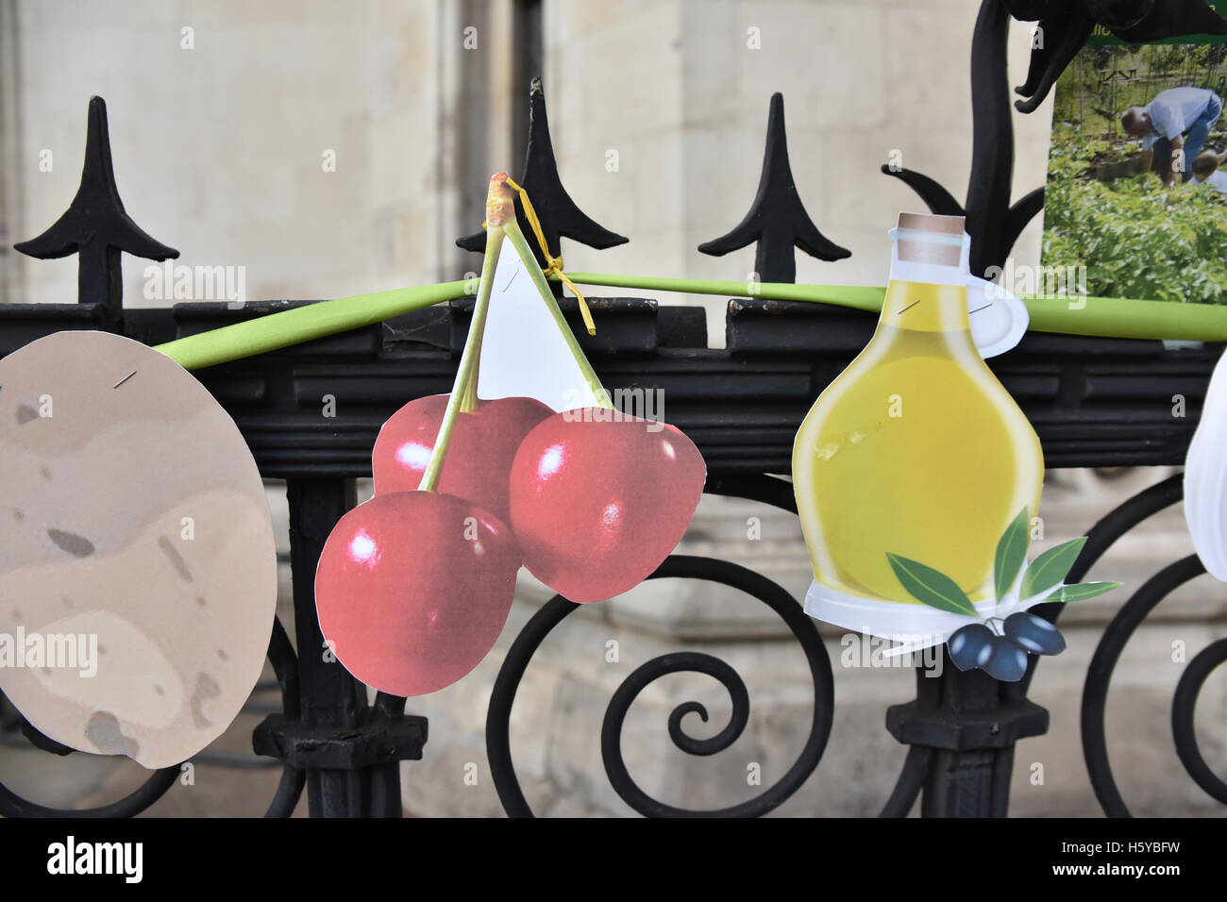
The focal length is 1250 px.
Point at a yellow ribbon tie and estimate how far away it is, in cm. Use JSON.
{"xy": [553, 260], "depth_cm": 79.3}
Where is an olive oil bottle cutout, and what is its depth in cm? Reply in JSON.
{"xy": [911, 449], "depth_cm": 78.0}
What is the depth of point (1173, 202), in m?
0.82
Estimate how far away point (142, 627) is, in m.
0.77
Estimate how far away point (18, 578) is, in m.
0.77
